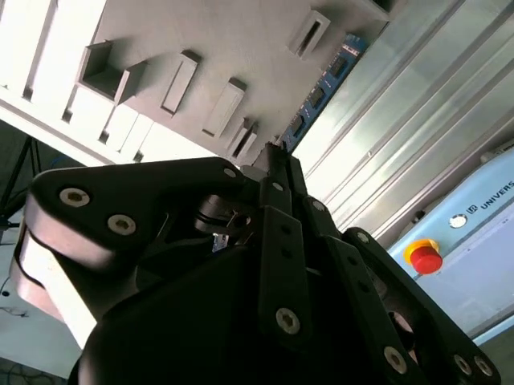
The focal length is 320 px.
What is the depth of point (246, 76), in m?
0.287
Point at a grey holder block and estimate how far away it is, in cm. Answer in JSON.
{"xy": [116, 84], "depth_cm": 27.9}
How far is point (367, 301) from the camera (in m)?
0.082
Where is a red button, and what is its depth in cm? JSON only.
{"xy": [427, 261], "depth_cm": 32.0}
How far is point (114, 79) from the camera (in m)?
0.283
